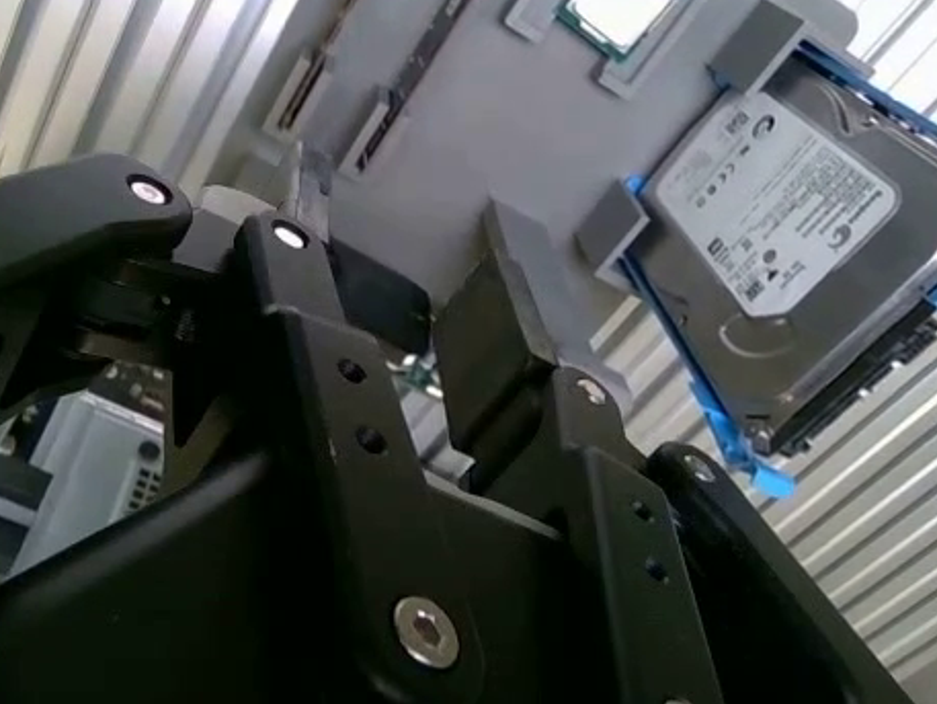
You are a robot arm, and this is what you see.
How far should the jaws open to grab the hard drive? Answer: 4.0 in
How far away does the hard drive sit from the point where this was shot? Answer: 10.6 in
